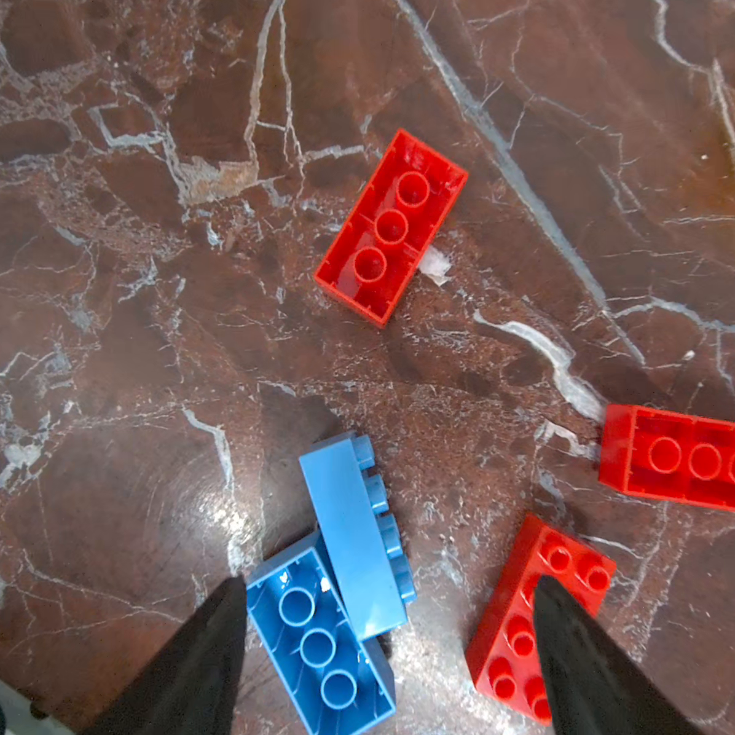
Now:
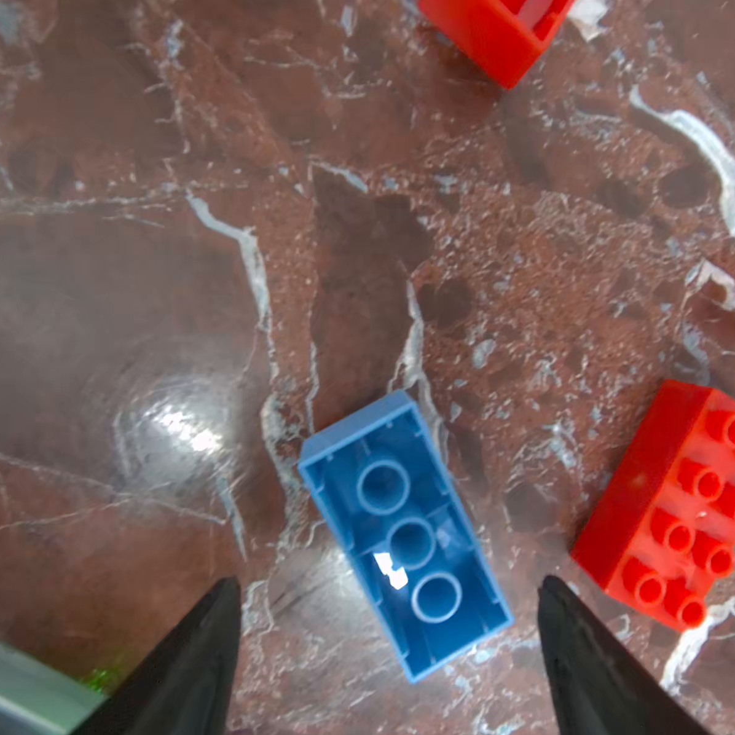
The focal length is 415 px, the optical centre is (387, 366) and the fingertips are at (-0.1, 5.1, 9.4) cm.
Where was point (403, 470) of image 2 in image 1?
[310, 594]
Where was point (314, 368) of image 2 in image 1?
[262, 515]
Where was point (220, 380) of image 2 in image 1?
[200, 526]
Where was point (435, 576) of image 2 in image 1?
[336, 672]
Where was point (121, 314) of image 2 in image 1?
[140, 485]
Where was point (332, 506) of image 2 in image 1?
[264, 619]
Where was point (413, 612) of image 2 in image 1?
[323, 700]
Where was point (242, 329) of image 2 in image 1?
[215, 490]
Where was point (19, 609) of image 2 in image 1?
[65, 692]
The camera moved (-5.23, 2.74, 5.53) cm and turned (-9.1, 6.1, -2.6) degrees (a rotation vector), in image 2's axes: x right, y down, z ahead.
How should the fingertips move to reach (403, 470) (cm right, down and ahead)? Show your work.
Same point in image 1: (310, 594)
Lens distortion: small
With the camera's turn undone = (310, 594) rotated by (9.1, -6.1, 2.6) degrees = (262, 515)
Disparity in x = 262 - 403 = -141 px
Pixels from centre = 262 - 387 = -125 px
Depth = (focal length * move right - pixels from centre * move ahead) / disparity = (415 * (-5.23) - (-125) * 5.53) / (-141) = (-2170.45 - (-691.25)) / (-141) = -1479.2 / (-141) = 10.5 cm
Right of the camera = (x - centre x) * depth / focal length = (403 - 387) * 10.5 / 415 = 0.4 cm
Down from the camera = (y - centre y) * depth / focal length = (470 - 366) * 10.5 / 415 = 2.6 cm
From the fingertips = (right, down, depth) - fingertips = (0.4, 2.6, 10.5) - (-0.1, 5.1, 9.4) = (0.5, -2.5, 1.1) cm
Is that point where the fingertips would close? no
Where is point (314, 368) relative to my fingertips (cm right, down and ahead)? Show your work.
Same point in image 1: (262, 515)
Lens distortion: small
With the camera's turn undone = (262, 515) rotated by (9.1, -6.1, 2.6) degrees = (213, 442)
Disparity in x = 213 - 314 = -101 px
Pixels from centre = 213 - 387 = -174 px
Depth = (focal length * move right - pixels from centre * move ahead) / disparity = (415 * (-5.23) - (-174) * 5.53) / (-101) = (-2170.45 - (-962.22)) / (-101) = -1208.23 / (-101) = 12.0 cm
Right of the camera = (x - centre x) * depth / focal length = (314 - 387) * 12.0 / 415 = -2.1 cm
Down from the camera = (y - centre y) * depth / focal length = (368 - 366) * 12.0 / 415 = 0.1 cm
From the fingertips = (right, down, depth) - fingertips = (-2.1, 0.1, 12.0) - (-0.1, 5.1, 9.4) = (-2.0, -5.0, 2.6) cm
Is that point where the fingertips would close? no
